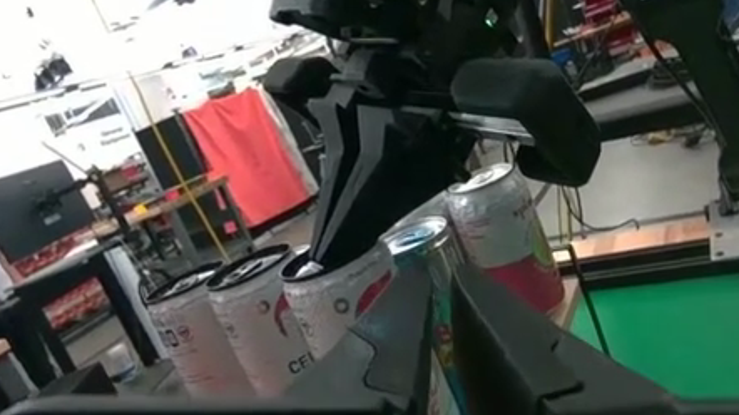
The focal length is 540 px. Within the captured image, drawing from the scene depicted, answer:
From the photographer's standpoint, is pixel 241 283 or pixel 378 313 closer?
pixel 378 313

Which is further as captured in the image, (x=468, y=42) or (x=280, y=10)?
(x=468, y=42)

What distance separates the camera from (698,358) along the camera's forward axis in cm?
53.1

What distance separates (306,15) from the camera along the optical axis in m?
0.215

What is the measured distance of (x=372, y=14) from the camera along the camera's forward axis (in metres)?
0.222

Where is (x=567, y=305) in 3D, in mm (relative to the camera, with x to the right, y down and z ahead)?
(163, 80, 439)

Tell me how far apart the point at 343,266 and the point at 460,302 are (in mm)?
162

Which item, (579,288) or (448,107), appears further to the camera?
(579,288)

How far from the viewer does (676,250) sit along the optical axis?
714mm

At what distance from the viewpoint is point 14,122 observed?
4509mm

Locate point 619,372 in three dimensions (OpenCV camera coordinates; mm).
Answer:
(29, 19, 62)

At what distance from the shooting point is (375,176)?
0.239 metres

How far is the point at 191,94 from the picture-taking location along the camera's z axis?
5194mm

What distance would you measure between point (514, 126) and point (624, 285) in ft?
2.002

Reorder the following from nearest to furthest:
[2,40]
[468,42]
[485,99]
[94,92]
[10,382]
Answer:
[485,99] → [468,42] → [10,382] → [2,40] → [94,92]

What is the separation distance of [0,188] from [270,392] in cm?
306.8

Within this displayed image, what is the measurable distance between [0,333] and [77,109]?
246.2 centimetres

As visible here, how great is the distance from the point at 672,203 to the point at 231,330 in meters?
2.863

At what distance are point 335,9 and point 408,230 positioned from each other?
155 millimetres

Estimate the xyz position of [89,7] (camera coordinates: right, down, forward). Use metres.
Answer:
(-2.439, -1.745, 4.738)

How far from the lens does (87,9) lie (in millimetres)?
4729

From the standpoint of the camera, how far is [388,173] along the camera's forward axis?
0.241m

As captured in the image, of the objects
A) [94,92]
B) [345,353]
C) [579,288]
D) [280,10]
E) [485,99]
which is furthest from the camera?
[94,92]
